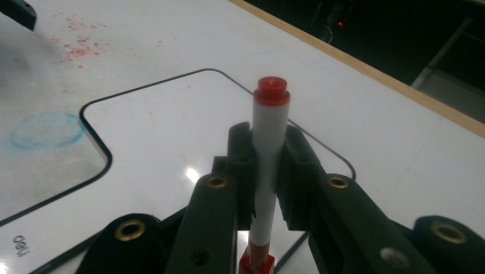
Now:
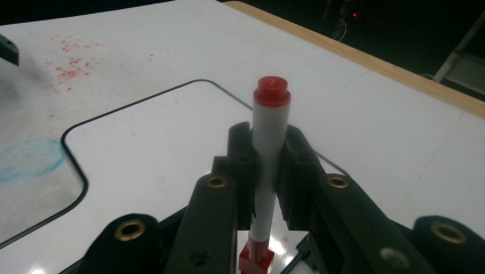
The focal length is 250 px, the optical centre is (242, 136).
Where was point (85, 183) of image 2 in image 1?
[108, 156]
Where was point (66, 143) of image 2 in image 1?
[85, 118]
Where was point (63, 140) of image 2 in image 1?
[81, 115]
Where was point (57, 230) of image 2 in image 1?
[87, 196]
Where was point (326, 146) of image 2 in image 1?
[328, 138]
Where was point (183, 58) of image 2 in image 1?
[191, 47]
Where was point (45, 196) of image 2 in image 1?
[69, 166]
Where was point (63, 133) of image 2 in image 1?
[80, 108]
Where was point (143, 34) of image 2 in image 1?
[149, 21]
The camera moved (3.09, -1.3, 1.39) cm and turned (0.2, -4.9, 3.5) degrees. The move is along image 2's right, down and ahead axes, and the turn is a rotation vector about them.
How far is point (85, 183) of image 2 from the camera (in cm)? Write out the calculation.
Same point in image 1: (108, 156)
Lens distortion: small
With the camera's turn undone = (108, 156) rotated by (-0.2, 4.9, -3.5) degrees = (136, 163)
Disparity in x = 136 - 85 = 51 px
Pixels from centre = 136 - 242 = -106 px
Depth = (focal length * move right - pixels from centre * move ahead) / disparity = (250 * 3.09 - (-106) * 1.39) / 51 = (772.5 - (-147.34)) / 51 = 919.84 / 51 = 18.0 cm
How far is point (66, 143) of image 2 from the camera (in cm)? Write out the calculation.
Same point in image 1: (85, 118)
Lens distortion: small
With the camera's turn undone = (85, 118) rotated by (-0.2, 4.9, -3.5) degrees = (113, 128)
Disparity in x = 113 - 66 = 47 px
Pixels from centre = 113 - 242 = -129 px
Depth = (focal length * move right - pixels from centre * move ahead) / disparity = (250 * 3.09 - (-129) * 1.39) / 47 = (772.5 - (-179.31)) / 47 = 951.81 / 47 = 20.3 cm
